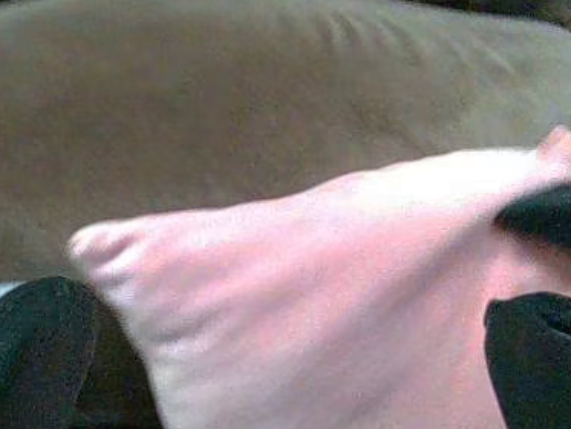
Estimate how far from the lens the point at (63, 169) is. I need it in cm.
The camera is 35.4 cm from the point at (63, 169).
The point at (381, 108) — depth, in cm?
Its depth is about 40.2 cm.
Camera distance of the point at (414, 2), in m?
Maybe 0.631 m.
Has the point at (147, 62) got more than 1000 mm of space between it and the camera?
no
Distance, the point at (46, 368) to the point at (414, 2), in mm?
It comes to 618 mm.
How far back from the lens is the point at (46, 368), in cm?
Approximately 7.6 cm.
